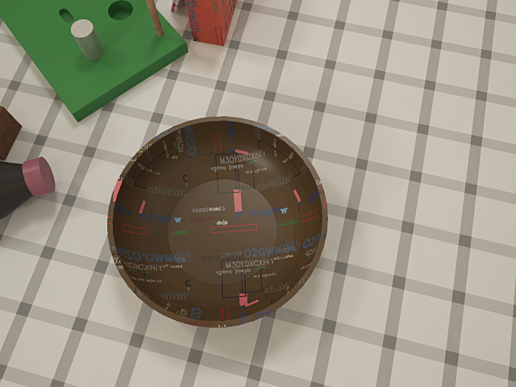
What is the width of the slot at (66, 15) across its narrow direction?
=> Around 0.9 cm.
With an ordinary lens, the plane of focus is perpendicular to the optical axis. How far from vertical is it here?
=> Around 70°.
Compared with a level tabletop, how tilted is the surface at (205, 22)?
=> Around 90°.
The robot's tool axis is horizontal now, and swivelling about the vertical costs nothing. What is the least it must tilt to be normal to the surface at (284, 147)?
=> Around 7°.
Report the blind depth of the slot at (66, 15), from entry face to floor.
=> Around 0.5 cm.
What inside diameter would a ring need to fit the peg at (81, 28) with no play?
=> Around 1.9 cm.
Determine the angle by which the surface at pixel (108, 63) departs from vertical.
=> Around 90°.
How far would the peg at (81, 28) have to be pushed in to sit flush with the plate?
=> Around 3.1 cm.
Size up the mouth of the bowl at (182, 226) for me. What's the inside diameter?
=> Around 15.4 cm.
